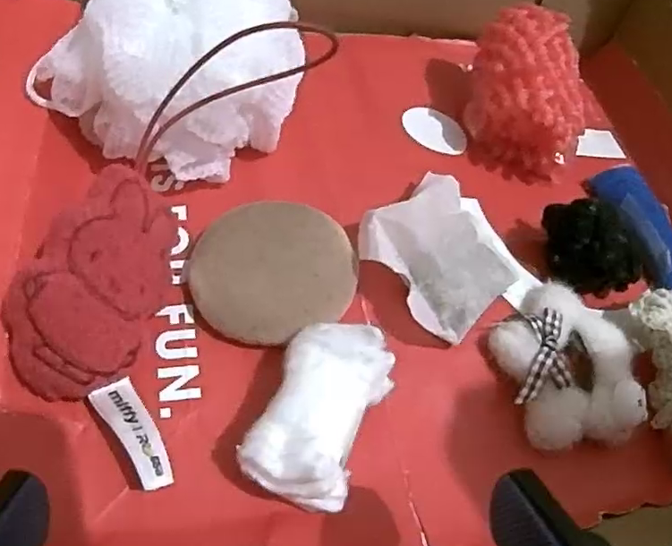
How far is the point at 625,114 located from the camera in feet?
0.940

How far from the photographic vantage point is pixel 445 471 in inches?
6.14

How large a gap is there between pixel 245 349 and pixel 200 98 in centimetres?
8.2

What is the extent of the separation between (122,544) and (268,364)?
6.9 cm

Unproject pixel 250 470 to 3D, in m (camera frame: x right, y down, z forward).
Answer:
(-0.021, 0.050, 0.133)

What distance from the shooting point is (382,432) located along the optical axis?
6.29 inches

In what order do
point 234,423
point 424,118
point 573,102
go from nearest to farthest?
1. point 234,423
2. point 573,102
3. point 424,118

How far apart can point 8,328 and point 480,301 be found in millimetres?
150

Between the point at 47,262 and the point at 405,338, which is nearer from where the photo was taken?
the point at 47,262

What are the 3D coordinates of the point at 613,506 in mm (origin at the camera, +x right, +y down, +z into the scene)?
(95, 74, 155)

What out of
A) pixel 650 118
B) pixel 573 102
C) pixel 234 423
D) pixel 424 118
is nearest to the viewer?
pixel 234 423

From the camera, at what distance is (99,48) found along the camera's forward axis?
0.511ft

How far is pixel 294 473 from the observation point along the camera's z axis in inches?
5.14

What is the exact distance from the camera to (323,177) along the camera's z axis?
21.2cm

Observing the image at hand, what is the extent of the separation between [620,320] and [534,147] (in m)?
0.081

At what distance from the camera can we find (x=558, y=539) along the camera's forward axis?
8.1 centimetres

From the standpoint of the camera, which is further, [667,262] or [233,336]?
[667,262]

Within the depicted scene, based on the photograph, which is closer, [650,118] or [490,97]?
[490,97]

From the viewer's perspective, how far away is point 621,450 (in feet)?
0.559

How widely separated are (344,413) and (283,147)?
119mm

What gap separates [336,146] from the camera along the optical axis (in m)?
0.224

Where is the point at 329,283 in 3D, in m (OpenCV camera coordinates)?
(-0.002, 0.003, 0.176)

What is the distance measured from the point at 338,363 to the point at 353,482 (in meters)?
0.035
